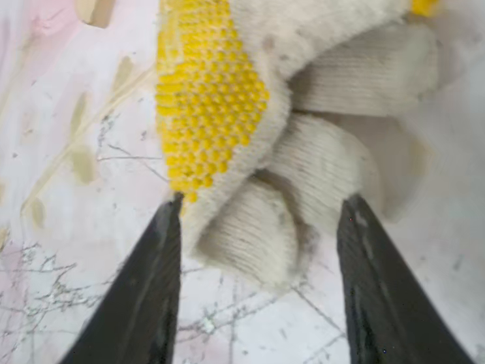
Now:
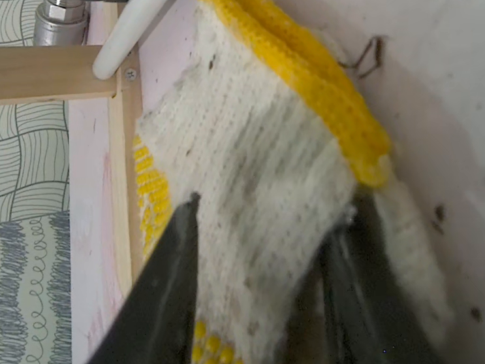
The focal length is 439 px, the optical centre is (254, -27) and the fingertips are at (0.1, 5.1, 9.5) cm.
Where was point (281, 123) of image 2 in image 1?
out of view
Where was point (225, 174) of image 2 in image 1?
out of view
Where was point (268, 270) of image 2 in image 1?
[316, 32]
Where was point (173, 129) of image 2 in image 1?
out of view
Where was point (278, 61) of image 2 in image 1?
out of view
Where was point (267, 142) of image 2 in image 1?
out of view
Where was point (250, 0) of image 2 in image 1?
out of view
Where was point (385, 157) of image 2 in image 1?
[431, 6]
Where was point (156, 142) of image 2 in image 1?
out of view
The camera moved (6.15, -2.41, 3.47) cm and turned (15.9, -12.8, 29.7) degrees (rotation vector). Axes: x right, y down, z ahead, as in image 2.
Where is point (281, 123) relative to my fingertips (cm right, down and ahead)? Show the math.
Same point in image 1: out of view, so can't triangulate
Estimated depth ≈ 9.3 cm
Right of the camera ≈ 0.6 cm
Down from the camera ≈ 3.0 cm
Offset = (right, down, depth) - fingertips = (0.6, 3.0, 9.3) - (0.1, 5.1, 9.5) = (0.5, -2.1, -0.2) cm
Is that point where the fingertips would close? no
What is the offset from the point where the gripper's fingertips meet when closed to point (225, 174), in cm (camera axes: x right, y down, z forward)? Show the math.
Same point in image 1: out of view, so can't triangulate
Estimated depth ≈ 10.5 cm
Right of the camera ≈ -0.7 cm
Down from the camera ≈ 4.5 cm
Offset = (right, down, depth) - fingertips = (-0.7, 4.5, 10.5) - (0.1, 5.1, 9.5) = (-0.8, -0.6, 1.0) cm
Is that point where the fingertips would close? maybe
